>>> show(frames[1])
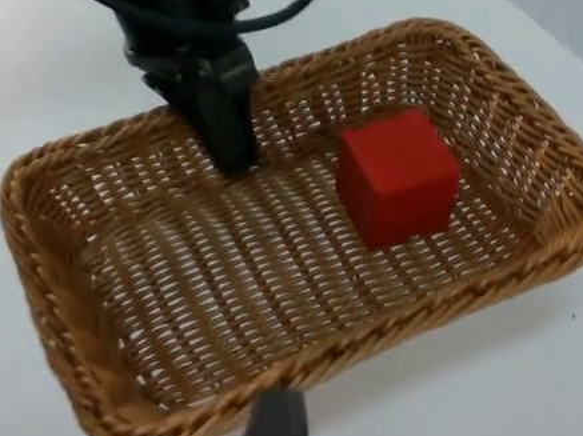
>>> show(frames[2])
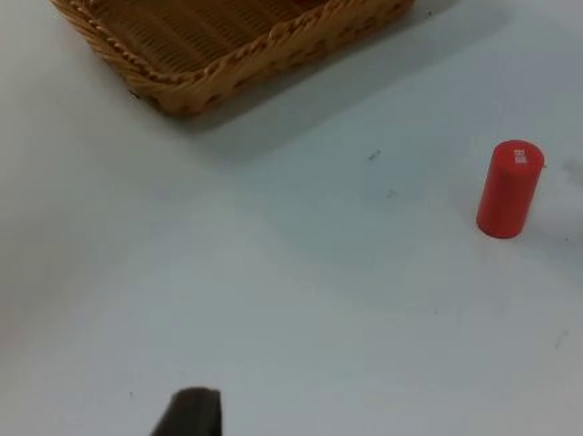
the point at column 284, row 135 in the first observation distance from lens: 60.5 centimetres.
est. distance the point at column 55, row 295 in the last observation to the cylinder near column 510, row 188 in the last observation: 27.8 centimetres.
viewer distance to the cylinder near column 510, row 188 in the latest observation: 48.7 centimetres.
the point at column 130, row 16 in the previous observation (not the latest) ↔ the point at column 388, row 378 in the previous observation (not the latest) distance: 30.0 centimetres.
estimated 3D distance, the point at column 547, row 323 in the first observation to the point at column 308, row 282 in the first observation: 18.3 centimetres.
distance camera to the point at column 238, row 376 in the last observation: 44.9 centimetres.
